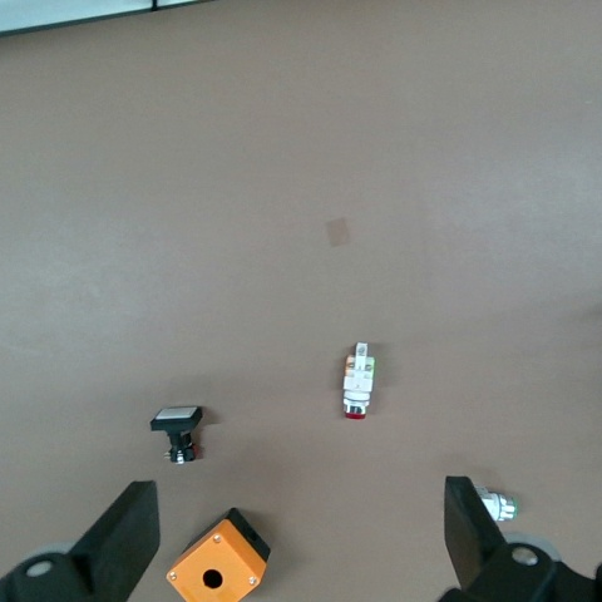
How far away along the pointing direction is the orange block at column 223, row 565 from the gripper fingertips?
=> About 32.5 cm, forward only.
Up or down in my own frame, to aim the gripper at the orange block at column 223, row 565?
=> It's down.
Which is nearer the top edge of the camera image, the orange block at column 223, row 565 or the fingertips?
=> The fingertips are closer to the top edge than the orange block at column 223, row 565.
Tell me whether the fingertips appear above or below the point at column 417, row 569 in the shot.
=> The fingertips appear above the point at column 417, row 569 in the shot.
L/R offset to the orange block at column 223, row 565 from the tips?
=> About 10.8 cm left, I think.
